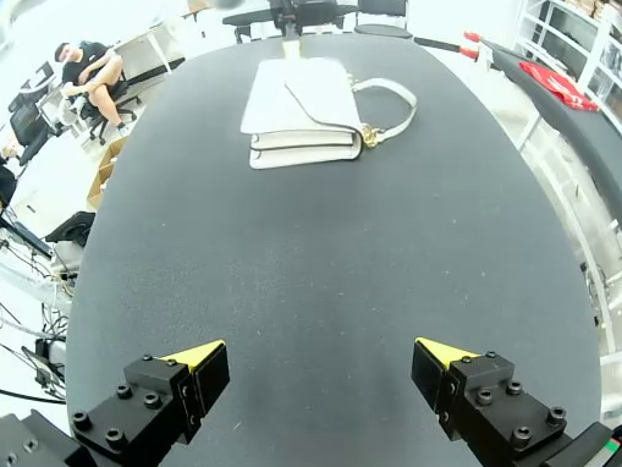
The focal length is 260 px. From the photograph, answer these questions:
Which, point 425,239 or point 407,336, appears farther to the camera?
point 425,239

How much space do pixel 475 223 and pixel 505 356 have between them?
0.498 feet

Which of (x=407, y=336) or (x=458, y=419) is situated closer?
(x=458, y=419)

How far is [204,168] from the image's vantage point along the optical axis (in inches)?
12.31

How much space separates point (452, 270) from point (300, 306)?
15.3 cm

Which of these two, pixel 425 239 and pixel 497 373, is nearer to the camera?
pixel 497 373

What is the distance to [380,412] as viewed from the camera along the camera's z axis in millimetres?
168

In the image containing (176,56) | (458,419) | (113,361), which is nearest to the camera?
(458,419)

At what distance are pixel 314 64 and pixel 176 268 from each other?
1.101 feet

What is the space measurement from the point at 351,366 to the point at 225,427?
0.12 meters

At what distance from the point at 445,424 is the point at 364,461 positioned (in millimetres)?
141

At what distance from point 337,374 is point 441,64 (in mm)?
701

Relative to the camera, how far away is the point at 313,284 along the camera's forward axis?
8.97 inches

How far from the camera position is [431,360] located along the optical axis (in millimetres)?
87

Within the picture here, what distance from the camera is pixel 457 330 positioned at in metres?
0.20

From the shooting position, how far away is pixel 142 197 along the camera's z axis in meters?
0.30

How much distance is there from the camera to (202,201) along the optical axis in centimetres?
28.4

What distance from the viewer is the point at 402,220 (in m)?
0.26

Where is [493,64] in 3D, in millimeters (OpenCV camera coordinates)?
(2371, -2315, 2234)

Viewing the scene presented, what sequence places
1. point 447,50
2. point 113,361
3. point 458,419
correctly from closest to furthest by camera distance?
point 458,419, point 113,361, point 447,50

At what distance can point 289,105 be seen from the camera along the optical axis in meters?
0.27

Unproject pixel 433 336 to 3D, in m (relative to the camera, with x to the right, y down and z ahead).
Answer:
(0.108, 0.090, 0.197)

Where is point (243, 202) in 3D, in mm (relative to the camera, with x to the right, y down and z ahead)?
(-74, -35, 279)
